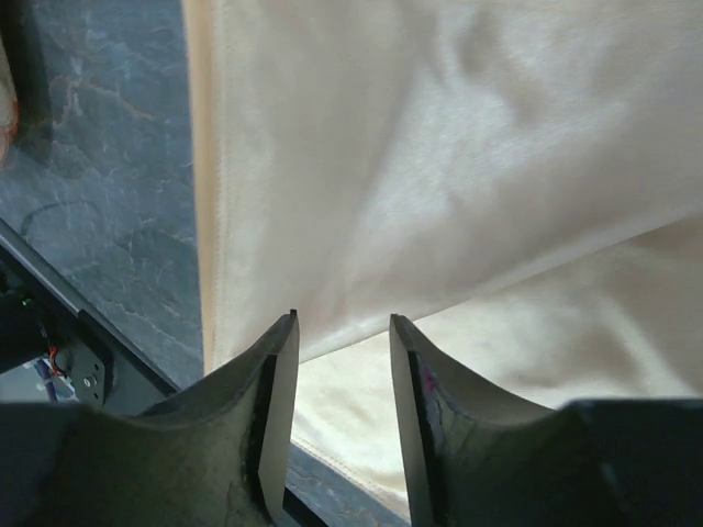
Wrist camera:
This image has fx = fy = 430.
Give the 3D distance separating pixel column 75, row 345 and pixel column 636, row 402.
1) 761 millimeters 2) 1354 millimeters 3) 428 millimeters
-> 3)
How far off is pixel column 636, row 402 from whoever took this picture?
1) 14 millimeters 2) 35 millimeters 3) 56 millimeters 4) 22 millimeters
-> 2)
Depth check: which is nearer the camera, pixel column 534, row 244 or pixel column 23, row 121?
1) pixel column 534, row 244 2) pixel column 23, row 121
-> 1)
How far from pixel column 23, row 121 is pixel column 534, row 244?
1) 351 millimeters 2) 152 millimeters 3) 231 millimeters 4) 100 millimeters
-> 1)
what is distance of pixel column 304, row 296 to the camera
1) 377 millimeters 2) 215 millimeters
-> 2)
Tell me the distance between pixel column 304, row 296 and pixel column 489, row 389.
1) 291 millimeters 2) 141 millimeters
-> 2)
